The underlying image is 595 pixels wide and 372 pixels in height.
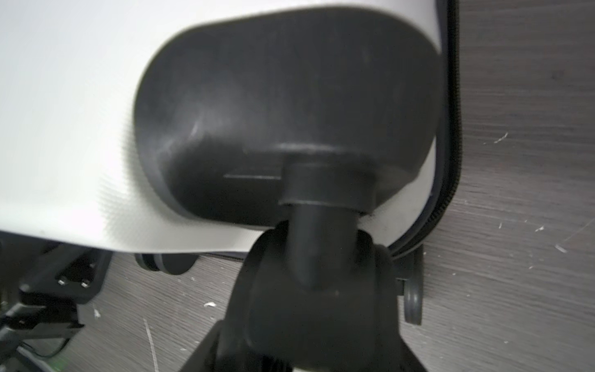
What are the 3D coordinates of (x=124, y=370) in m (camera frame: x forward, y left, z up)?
(0.396, 0.236, -0.236)

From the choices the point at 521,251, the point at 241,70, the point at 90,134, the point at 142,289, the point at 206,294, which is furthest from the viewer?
the point at 142,289

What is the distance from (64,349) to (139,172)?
0.553 meters

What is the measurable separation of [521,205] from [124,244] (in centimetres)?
26.3

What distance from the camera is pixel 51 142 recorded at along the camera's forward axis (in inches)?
3.59

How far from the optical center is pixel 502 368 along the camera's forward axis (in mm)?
211

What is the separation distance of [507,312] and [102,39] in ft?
0.955

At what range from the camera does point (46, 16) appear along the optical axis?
0.099 m

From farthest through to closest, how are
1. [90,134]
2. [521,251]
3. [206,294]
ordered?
[206,294]
[521,251]
[90,134]

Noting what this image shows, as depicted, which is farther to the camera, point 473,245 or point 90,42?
point 473,245

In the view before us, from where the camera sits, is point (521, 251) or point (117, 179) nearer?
point (117, 179)

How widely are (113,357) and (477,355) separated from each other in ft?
1.490

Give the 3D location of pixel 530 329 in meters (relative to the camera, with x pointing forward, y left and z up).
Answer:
(0.206, -0.176, -0.101)

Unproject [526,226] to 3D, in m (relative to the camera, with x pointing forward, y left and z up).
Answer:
(0.211, -0.180, -0.029)

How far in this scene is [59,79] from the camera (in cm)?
9.3

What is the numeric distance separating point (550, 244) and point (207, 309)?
34.4cm

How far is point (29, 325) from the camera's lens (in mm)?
251

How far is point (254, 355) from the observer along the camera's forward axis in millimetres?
67

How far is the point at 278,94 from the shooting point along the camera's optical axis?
0.198ft

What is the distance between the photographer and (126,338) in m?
0.399

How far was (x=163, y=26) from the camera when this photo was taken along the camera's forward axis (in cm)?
7.9

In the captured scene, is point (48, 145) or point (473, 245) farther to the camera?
point (473, 245)

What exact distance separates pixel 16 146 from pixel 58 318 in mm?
243
